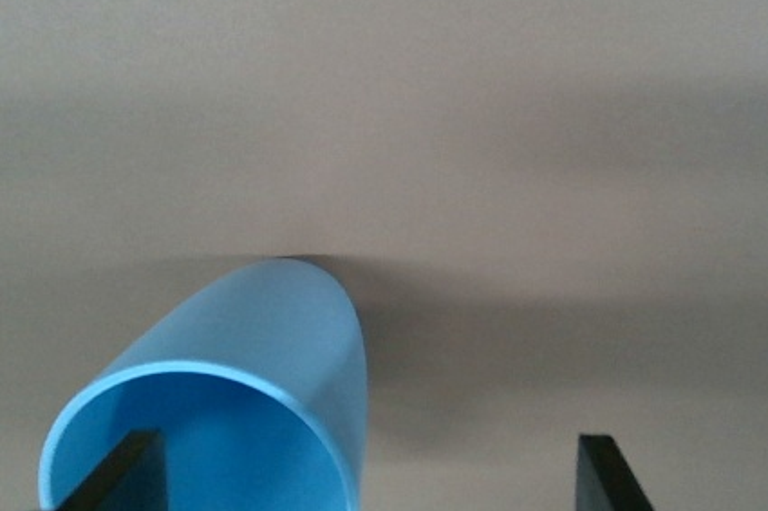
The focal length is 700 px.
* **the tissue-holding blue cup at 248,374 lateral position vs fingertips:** 3.0 centimetres left
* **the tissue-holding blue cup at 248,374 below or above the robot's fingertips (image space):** above
